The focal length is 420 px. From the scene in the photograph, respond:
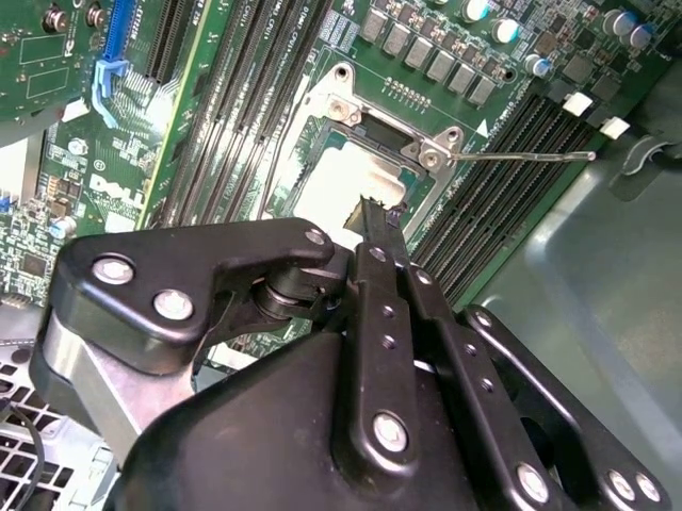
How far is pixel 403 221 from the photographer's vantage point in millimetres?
209

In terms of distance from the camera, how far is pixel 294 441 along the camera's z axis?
0.061 meters

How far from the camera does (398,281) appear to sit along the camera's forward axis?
12.7 centimetres

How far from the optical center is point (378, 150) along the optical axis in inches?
7.34

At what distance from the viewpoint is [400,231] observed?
0.152 m

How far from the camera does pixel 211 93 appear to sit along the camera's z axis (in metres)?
0.176

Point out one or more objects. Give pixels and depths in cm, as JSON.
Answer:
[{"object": "locking lever", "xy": [522, 157], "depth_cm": 18.2}]

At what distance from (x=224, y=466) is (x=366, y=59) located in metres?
0.162

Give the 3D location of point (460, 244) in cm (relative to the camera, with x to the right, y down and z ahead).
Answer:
(6.2, -0.4, 21.4)

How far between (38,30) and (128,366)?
0.363ft

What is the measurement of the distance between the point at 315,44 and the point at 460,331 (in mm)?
129

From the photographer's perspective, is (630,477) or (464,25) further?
(464,25)

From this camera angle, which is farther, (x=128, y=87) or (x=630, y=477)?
(x=128, y=87)

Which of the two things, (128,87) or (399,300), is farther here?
(128,87)

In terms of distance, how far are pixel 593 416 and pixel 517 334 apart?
0.335 ft

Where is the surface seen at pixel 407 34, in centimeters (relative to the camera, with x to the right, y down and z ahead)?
(2.6, -8.4, 16.0)

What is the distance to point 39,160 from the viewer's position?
19.3cm

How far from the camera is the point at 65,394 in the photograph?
0.076 meters
